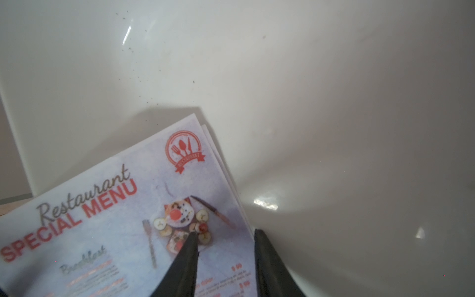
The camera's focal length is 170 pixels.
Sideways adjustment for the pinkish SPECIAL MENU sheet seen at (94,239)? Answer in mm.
left 74

